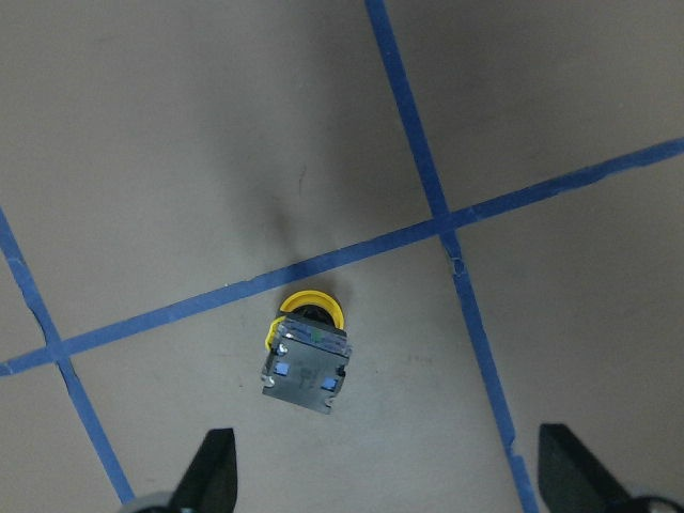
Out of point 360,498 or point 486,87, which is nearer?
point 486,87

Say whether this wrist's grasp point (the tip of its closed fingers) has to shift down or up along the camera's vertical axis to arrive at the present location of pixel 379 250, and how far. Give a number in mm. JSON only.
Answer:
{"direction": "up", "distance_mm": 62}

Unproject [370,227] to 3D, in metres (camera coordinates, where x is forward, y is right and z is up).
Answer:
(0.287, 0.015, 0.018)

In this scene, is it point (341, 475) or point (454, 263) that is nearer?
point (454, 263)

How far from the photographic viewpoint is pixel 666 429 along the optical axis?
320 millimetres

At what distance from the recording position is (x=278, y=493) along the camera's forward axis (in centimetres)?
31.7

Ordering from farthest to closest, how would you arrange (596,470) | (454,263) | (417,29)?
(454,263)
(417,29)
(596,470)

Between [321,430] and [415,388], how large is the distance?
6.4cm

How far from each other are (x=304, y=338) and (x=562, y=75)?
0.666 feet

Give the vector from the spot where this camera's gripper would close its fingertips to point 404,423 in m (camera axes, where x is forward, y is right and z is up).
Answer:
(0.151, 0.025, -0.046)

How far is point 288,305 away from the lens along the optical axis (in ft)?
0.949

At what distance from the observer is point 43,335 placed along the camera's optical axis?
0.292 m

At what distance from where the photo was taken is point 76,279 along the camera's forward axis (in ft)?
0.939

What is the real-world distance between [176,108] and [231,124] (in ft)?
0.100

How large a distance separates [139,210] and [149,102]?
60 mm

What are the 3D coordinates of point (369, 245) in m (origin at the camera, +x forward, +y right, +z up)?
(0.289, 0.014, 0.008)

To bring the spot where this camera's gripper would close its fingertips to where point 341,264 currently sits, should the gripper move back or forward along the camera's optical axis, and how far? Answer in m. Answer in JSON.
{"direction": "forward", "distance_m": 0.130}

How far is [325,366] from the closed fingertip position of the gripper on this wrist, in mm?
68

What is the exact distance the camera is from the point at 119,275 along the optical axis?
0.287 meters

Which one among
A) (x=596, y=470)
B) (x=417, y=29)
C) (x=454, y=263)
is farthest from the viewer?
(x=454, y=263)

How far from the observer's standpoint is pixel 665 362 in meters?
0.311

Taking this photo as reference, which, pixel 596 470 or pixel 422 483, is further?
pixel 422 483

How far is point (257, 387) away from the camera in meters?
0.303

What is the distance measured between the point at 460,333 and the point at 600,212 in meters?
0.109

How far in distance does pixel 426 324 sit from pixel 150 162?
18.5 cm

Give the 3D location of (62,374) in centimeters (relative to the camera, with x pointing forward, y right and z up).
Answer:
(29.8, -17.0, -7.0)

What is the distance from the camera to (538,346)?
0.305 metres
